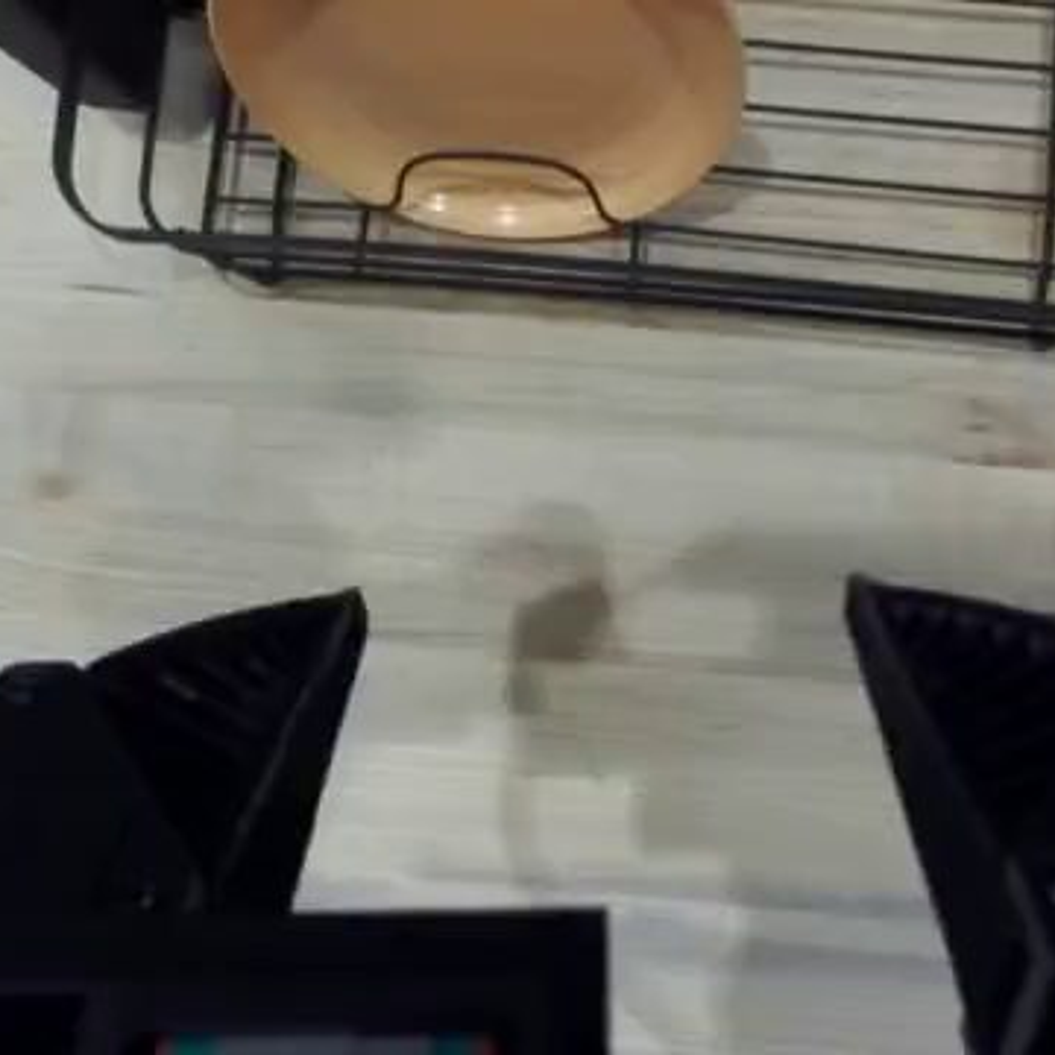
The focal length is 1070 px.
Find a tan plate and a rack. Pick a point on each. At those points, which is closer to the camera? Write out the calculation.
Tan plate: at (417, 92), depth ≈ 39.5 cm
Rack: at (924, 191), depth ≈ 44.7 cm
Depths: 39.5 < 44.7
Closer: tan plate
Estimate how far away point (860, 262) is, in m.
0.444
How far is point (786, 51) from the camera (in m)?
0.456
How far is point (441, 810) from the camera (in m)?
0.430
